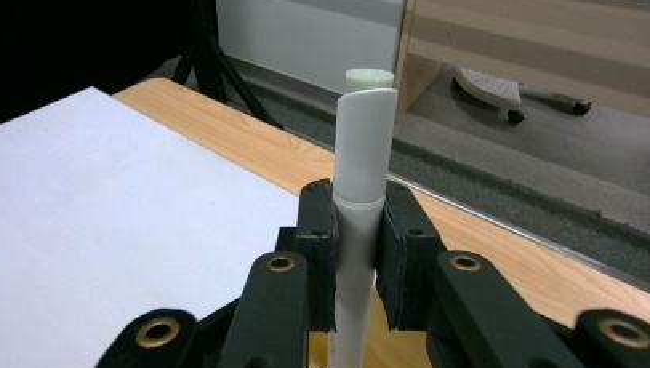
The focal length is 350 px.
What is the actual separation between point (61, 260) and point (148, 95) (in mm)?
300

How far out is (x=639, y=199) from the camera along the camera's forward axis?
4.078ft

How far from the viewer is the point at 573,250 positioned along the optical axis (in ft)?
3.56

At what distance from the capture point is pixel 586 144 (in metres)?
1.46

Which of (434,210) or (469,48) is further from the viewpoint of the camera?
(469,48)

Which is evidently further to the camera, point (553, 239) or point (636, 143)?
point (636, 143)

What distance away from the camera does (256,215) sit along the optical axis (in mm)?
319

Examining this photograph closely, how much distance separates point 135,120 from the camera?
1.393ft

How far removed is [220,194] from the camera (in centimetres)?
33.7

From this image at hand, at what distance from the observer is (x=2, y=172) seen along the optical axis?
354 millimetres

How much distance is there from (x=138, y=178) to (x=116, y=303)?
14.0 cm

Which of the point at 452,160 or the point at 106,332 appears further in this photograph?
the point at 452,160

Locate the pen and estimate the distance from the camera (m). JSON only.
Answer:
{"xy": [364, 154], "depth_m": 0.085}

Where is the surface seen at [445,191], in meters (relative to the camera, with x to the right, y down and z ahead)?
(0.437, 0.026, 1.260)

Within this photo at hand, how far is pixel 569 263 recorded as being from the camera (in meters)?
0.31

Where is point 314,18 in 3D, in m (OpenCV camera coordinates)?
(-0.042, -0.666, 1.396)

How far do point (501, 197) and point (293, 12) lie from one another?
3.576 feet

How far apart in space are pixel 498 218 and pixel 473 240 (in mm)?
959
